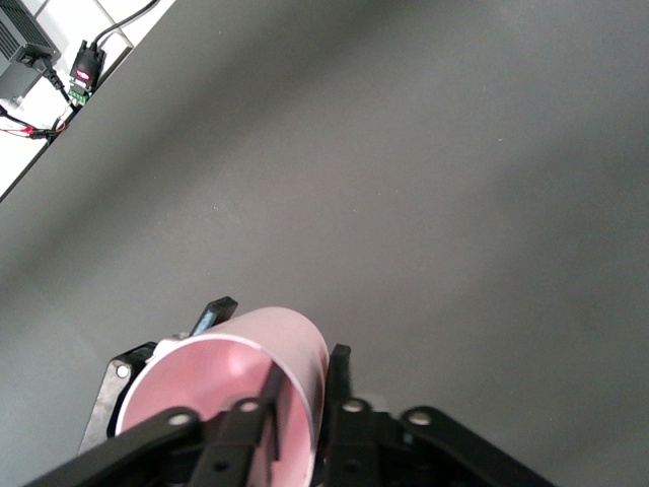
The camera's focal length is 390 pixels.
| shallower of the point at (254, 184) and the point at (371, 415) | The point at (371, 415) |
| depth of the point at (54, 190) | 63.2 centimetres |
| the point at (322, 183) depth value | 54.3 centimetres |
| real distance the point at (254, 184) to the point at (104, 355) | 43.5 centimetres |
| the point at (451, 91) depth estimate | 48.2 centimetres |
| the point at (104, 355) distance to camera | 70.2 centimetres |
